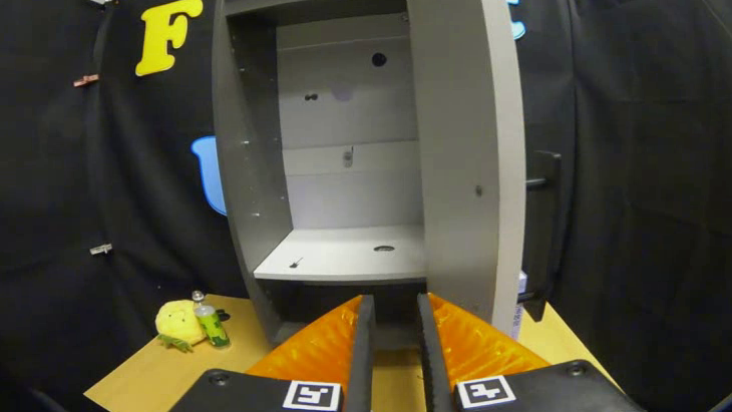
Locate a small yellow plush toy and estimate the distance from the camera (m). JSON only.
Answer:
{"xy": [178, 323], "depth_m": 0.698}

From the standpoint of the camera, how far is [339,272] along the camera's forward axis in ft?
1.913

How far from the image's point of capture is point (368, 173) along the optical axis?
0.803 m

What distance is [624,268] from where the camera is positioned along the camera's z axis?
770mm

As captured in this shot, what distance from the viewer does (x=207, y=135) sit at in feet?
2.817

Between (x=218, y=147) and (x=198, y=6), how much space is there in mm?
672

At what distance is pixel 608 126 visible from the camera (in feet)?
2.536

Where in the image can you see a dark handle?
[542,185]

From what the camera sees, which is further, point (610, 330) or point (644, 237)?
point (610, 330)

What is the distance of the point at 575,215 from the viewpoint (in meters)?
0.955

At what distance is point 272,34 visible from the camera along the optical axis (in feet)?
2.238

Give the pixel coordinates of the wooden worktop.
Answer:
[164,376]

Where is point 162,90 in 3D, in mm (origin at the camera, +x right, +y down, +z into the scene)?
(-640, -373, 815)

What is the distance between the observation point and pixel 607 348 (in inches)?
31.51

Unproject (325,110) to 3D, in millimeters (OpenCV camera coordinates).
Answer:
(-103, -265, 770)

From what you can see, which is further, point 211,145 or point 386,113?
point 211,145

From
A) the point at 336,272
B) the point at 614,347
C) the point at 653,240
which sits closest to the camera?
the point at 336,272

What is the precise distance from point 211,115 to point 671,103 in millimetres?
1291

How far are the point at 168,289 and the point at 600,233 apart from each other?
1449mm

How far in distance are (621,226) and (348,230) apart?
806 mm
